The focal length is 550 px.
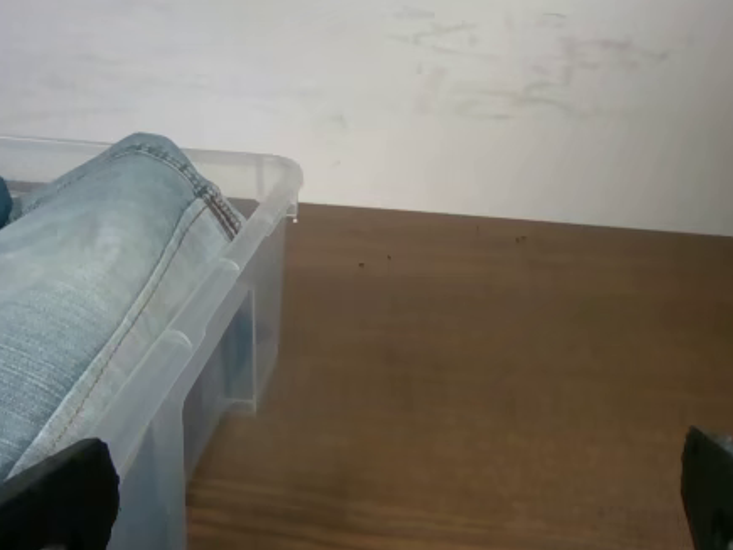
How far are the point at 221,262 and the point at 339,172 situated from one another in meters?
0.398

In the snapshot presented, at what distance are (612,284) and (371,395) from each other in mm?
274

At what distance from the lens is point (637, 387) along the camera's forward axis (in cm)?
37.9

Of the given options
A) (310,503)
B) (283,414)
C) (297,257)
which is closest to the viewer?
(310,503)

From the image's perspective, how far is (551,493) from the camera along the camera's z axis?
0.301m

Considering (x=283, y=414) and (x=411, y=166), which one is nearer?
(x=283, y=414)

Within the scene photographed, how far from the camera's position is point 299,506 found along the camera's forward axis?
28.8 centimetres

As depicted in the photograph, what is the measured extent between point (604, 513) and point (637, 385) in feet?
0.400

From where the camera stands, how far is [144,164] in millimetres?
280

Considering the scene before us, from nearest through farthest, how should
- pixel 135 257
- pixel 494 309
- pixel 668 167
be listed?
pixel 135 257 → pixel 494 309 → pixel 668 167

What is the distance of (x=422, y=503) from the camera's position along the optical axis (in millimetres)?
293

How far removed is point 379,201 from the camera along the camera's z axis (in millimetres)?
626

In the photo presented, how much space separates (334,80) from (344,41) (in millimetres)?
40

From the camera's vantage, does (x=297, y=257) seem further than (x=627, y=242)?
No

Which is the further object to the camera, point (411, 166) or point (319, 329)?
point (411, 166)

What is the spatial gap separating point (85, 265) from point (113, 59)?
438 mm

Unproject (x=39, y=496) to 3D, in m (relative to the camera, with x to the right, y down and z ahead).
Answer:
(-0.044, 0.030, 0.074)

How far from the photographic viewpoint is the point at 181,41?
559 mm

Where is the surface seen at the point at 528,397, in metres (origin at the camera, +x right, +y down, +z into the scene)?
(0.109, 0.082, 0.367)

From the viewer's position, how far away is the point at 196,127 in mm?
603

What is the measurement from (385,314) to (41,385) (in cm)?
28.6

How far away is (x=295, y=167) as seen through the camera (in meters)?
0.341

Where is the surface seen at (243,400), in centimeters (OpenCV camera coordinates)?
(-7.7, 7.8, 34.4)
